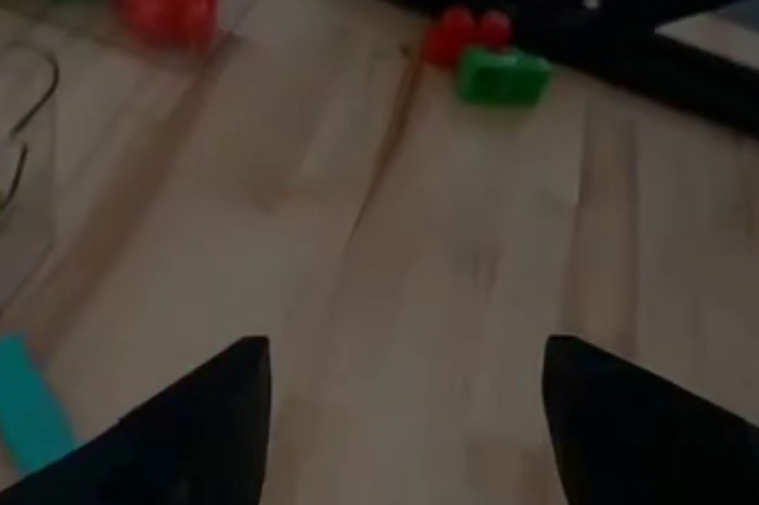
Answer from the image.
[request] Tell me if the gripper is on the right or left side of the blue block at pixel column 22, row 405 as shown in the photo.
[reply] right
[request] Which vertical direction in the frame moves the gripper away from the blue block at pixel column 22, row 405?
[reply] up
